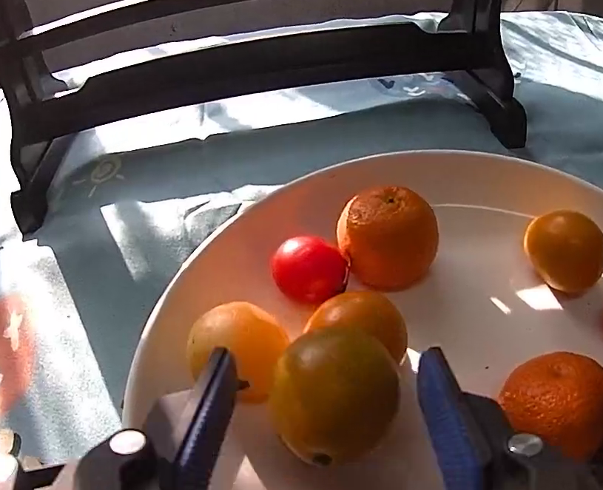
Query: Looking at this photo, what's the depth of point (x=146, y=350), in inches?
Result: approx. 6.3 in
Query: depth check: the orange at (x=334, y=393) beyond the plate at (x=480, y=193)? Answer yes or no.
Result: no
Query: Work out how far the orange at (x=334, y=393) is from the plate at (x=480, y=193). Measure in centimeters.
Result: approx. 15.1 cm
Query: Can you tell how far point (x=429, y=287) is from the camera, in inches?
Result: approx. 8.0 in
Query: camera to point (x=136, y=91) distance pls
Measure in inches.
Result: approx. 11.7 in
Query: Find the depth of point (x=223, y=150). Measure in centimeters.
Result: approx. 29.8 cm
